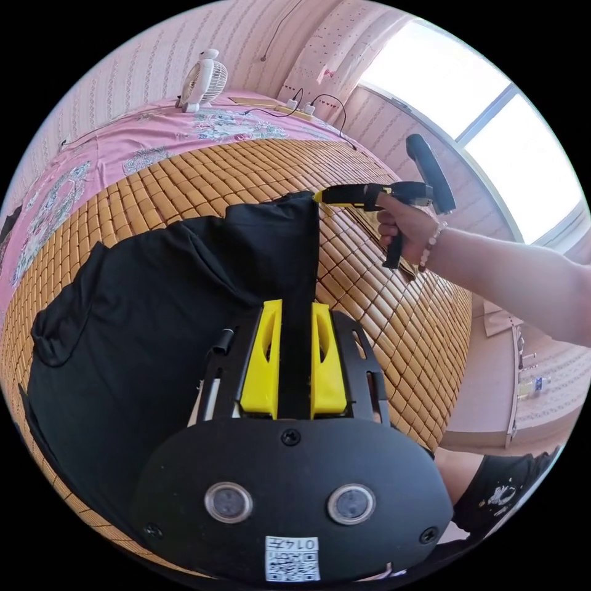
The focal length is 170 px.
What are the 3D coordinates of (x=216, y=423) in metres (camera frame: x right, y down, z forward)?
(-0.028, 0.042, 0.047)

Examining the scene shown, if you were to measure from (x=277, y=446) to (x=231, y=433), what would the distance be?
16 mm

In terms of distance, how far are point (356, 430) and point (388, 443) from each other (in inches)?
0.50

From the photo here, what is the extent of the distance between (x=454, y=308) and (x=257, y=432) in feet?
2.025

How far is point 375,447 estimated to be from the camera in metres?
0.041

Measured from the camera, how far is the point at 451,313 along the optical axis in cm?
39.3

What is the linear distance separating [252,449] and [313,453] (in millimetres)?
19

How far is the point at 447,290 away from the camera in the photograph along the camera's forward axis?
0.429 m

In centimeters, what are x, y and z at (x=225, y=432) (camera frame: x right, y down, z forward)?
(-2.4, 4.3, 4.5)

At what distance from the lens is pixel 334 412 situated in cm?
6.2

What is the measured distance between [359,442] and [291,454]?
0.022m

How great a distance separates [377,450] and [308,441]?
0.023m

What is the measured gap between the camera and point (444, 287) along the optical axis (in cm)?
42.3

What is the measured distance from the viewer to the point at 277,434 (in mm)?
46

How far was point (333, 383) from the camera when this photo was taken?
0.233ft

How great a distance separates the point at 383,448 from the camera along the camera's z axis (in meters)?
0.040

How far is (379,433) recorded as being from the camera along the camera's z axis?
4.5cm

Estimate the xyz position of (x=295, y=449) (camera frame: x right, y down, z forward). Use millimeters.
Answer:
(-1, 45, 42)
